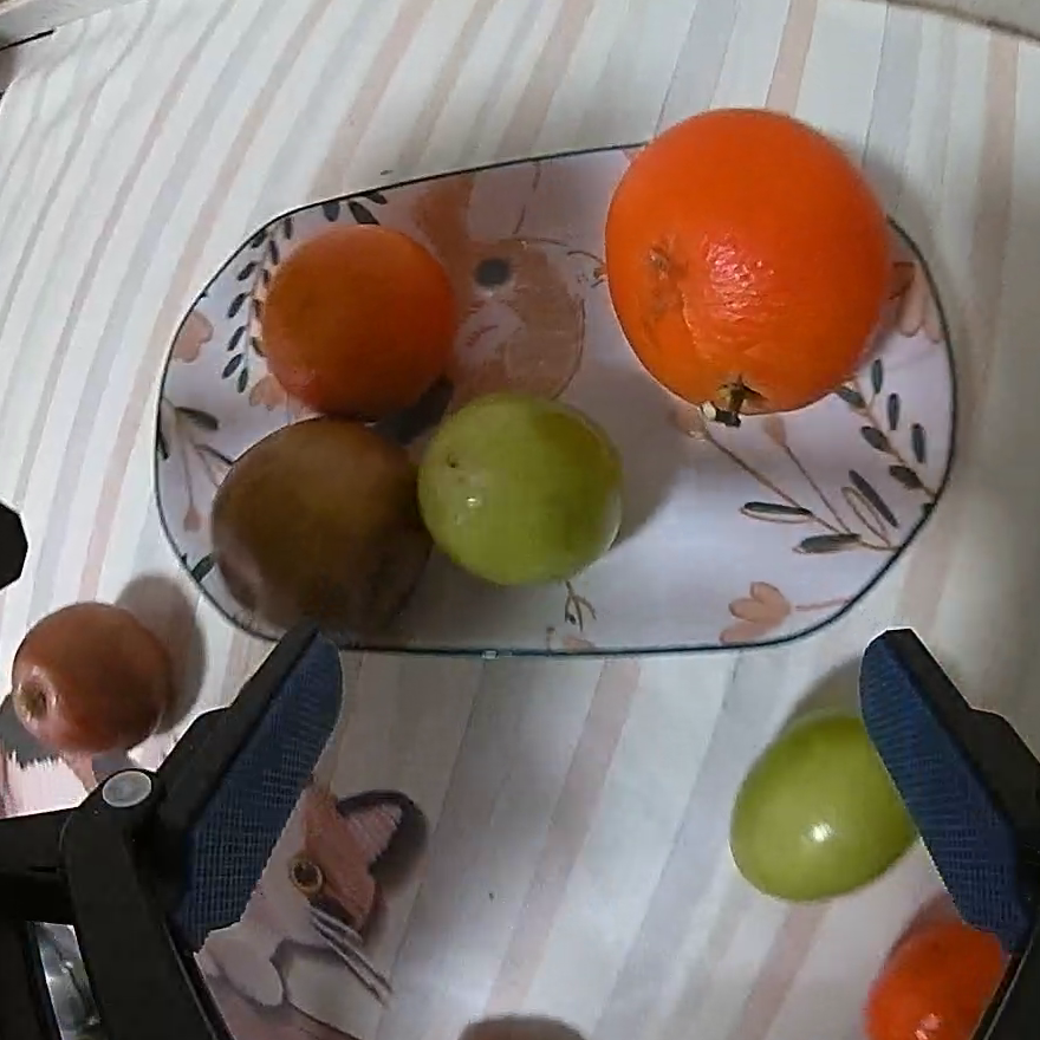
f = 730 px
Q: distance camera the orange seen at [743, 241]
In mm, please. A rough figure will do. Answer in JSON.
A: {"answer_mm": 161}
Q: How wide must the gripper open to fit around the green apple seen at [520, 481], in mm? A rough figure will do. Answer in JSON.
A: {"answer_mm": 51}
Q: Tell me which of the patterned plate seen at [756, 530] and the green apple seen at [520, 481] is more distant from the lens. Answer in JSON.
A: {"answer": "patterned plate"}
